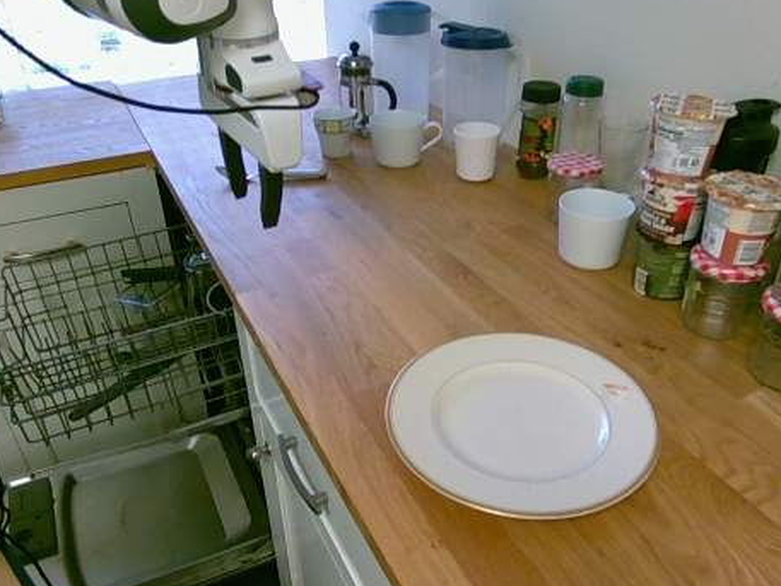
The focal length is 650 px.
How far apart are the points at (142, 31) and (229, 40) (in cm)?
9.5
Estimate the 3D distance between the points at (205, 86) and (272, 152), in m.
0.171
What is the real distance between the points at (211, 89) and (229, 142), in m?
0.063
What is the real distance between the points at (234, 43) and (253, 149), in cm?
10.8
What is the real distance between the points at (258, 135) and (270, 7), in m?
0.127
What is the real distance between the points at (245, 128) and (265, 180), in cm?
5.8
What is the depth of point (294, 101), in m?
0.667
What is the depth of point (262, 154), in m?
0.692
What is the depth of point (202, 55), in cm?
67.0
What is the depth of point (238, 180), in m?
0.823
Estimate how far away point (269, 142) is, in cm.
66.4
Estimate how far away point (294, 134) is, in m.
0.676
